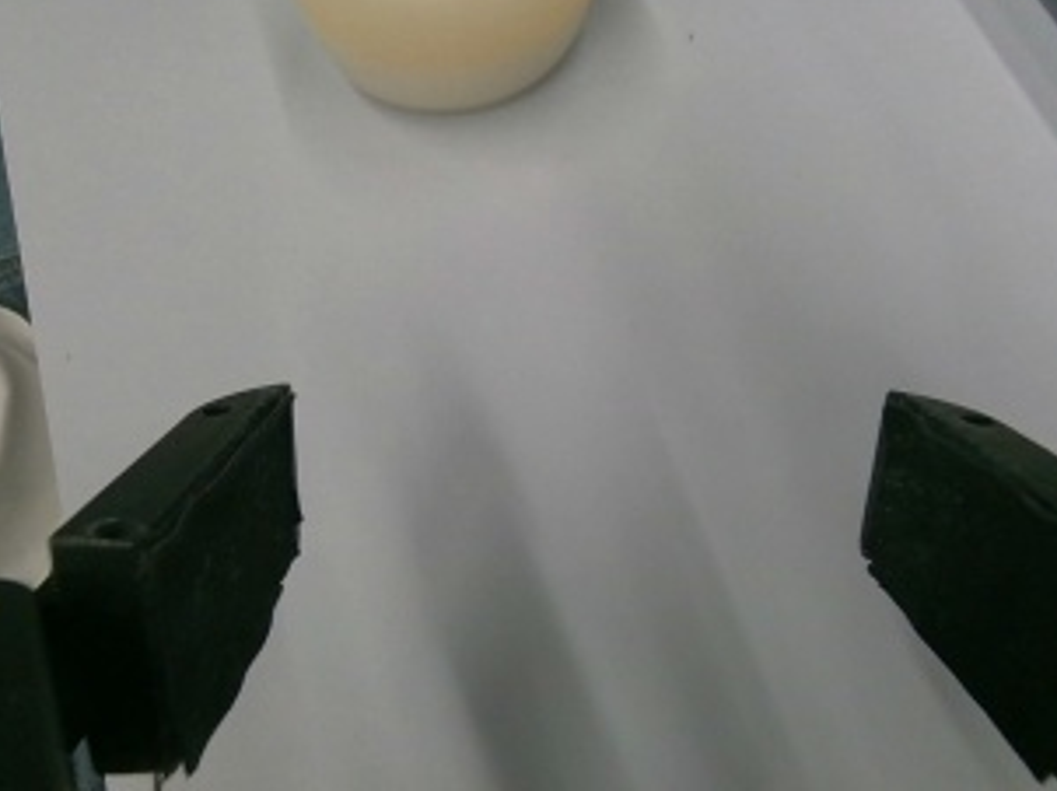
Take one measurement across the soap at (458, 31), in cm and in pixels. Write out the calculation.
Physical size ≈ 5.4 cm
Edges: (316, 31), (579, 31)
Apparent size = 579 - 316 = 263 px
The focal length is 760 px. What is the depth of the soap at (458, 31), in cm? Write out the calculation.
Distance = focal length × physical size / apparent size = 760 × 5.4 / 263 = 15.6 cm
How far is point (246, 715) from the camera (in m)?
0.14
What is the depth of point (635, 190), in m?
0.16
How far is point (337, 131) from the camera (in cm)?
17.4
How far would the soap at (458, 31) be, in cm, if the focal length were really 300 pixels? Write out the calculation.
Distance = focal length × physical size / apparent size = 300 × 5.4 / 263 = 6.2 cm
